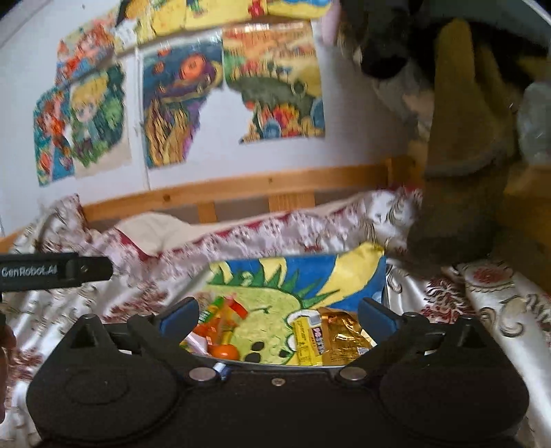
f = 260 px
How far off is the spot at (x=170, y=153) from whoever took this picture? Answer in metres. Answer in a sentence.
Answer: From the viewpoint of this photo, the spot at (x=170, y=153) is 0.675 m away.
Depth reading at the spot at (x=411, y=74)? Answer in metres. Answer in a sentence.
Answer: The spot at (x=411, y=74) is at a depth of 0.345 m.
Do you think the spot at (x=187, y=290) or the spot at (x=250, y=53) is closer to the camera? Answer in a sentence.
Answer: Of the spot at (x=250, y=53) and the spot at (x=187, y=290), the one nearer the lens is the spot at (x=187, y=290).
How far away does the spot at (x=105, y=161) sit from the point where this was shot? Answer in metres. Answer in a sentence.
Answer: The distance from the camera to the spot at (x=105, y=161) is 0.669 m.
